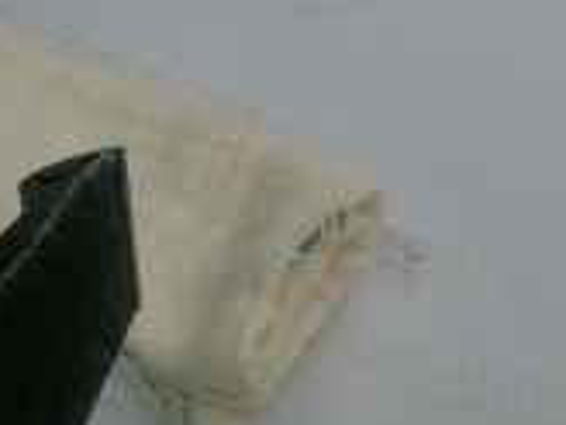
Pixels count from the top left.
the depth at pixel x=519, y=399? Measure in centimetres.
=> 18.1 centimetres
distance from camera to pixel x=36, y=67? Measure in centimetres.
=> 23.6 centimetres
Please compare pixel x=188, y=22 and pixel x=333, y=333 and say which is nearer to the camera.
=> pixel x=333, y=333
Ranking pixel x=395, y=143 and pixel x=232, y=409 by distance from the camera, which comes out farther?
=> pixel x=395, y=143
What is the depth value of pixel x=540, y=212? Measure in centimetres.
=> 22.2 centimetres
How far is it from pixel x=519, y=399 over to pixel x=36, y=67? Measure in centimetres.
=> 17.0 centimetres
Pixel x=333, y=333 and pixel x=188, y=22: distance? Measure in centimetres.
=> 14.9 centimetres
